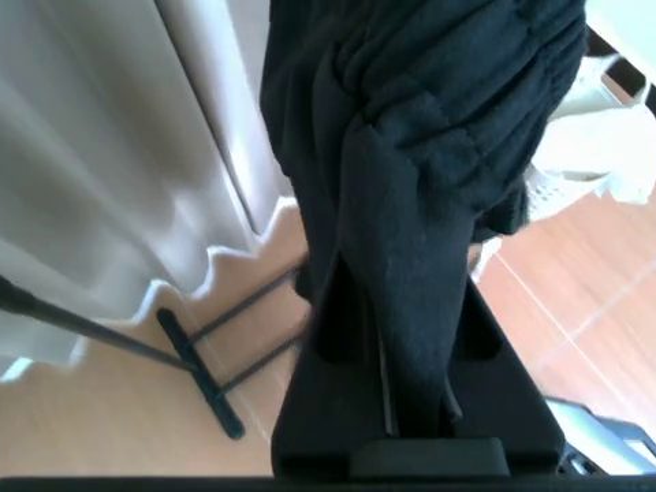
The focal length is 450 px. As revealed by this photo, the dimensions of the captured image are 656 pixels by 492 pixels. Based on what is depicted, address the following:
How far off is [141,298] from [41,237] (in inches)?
18.67

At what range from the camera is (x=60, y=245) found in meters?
0.838

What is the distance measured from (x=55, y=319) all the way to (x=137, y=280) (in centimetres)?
61.8

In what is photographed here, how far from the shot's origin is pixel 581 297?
1281 millimetres

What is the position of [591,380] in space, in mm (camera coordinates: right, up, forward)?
(732, -376, 1179)

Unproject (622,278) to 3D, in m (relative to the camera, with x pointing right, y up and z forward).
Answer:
(0.907, -0.099, 1.299)

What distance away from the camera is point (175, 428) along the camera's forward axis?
3.931 ft

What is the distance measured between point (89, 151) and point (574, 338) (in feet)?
4.162

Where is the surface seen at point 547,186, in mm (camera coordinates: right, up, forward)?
(565, 154, 1104)

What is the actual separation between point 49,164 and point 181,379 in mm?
759

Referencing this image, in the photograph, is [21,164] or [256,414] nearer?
[21,164]

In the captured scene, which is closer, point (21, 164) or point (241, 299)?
point (21, 164)

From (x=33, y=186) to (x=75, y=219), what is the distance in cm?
13.2

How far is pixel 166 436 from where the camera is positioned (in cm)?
119.2

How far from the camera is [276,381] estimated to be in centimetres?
122.0

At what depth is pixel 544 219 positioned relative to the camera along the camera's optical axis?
54.85 inches

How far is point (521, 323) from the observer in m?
1.256

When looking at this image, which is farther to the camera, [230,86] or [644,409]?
[644,409]

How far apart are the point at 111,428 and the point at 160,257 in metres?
0.532

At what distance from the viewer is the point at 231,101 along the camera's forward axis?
0.806 metres

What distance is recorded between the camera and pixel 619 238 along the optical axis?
135.4 centimetres
